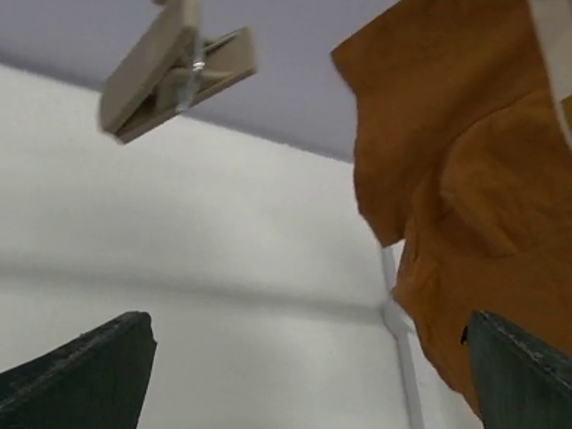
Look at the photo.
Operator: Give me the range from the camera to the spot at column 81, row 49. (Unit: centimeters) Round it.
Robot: 62
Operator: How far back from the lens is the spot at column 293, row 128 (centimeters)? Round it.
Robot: 74
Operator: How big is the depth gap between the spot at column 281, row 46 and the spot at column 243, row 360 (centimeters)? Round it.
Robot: 10
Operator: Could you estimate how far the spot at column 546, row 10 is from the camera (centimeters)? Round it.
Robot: 33
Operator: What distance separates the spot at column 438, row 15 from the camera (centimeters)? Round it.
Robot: 38
